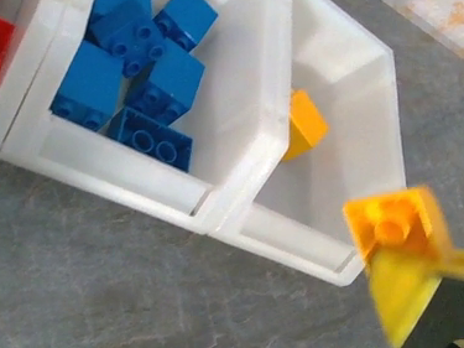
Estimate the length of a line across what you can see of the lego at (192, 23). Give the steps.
True size: about 3.2 cm
Endpoints: (169, 3), (206, 35)
Size in the image = sqrt((206 - 169)^2 + (35 - 3)^2) = 49 px
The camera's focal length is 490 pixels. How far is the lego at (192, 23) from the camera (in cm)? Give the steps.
Distance from the camera = focal length * true size / size in the image = 490 * 3.2 / 49 = 32.0 cm
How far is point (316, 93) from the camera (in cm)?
41.6
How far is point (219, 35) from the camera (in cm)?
33.3
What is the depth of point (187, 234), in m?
0.306
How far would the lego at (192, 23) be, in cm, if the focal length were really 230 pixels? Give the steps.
Distance from the camera = focal length * true size / size in the image = 230 * 3.2 / 49 = 15.0 cm
